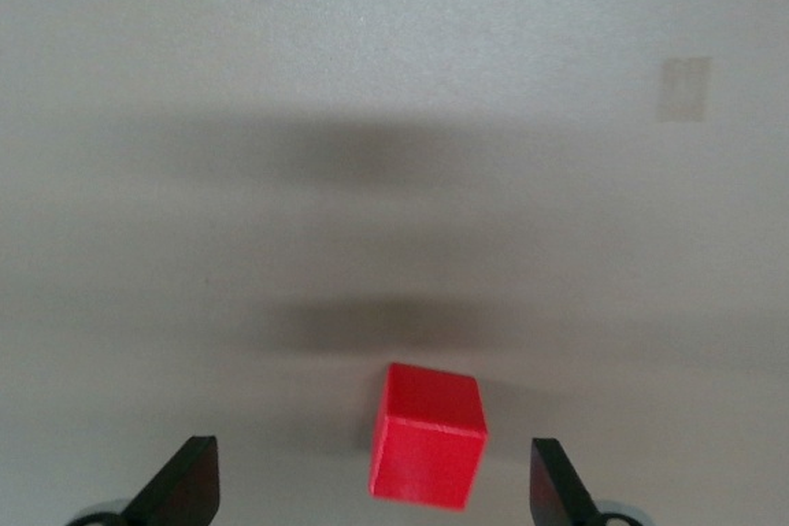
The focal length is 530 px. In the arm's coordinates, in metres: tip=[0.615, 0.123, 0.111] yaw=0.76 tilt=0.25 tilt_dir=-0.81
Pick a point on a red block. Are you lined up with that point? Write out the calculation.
Red block: pixel (430, 432)
Where the gripper would land: (389, 292)
Error right in the image ≈ 0.020 m
Error up in the image ≈ -0.049 m
Image right, in the arm's axes = (cos(yaw), sin(yaw)) = (cos(0.76), sin(0.76)) = (0.725, 0.689)
Image up, in the arm's axes = (-sin(yaw), cos(yaw)) = (-0.689, 0.725)
Move = error right * image right + error up * image up = 0.020 * (0.725, 0.689) + (-0.049) * (-0.689, 0.725) = (0.048, -0.022) m
Target = tip + move = (0.615, 0.123) + (0.048, -0.022) = (0.663, 0.101) m
Distance to move = sqrt(0.048^2 + (-0.022)^2) = 0.053 m
Lined up (within 0.02 m)? 0.053 >= 0.02, so no
